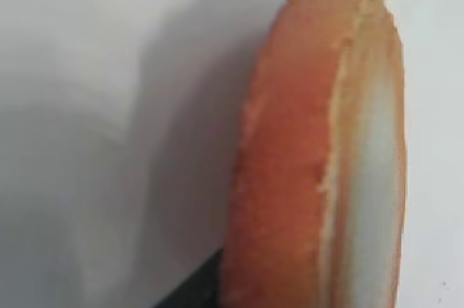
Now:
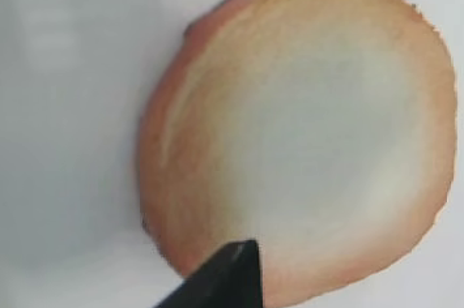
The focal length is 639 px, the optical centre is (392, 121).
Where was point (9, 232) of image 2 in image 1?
out of view
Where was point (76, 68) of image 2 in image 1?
out of view
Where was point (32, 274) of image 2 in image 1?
out of view
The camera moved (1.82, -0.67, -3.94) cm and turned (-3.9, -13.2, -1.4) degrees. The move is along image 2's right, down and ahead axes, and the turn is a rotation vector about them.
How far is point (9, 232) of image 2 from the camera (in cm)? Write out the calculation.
Same point in image 1: out of view, so can't triangulate
Estimated depth ≈ 14.7 cm
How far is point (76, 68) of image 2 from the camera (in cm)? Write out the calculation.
Same point in image 1: out of view, so can't triangulate
Estimated depth ≈ 14.6 cm
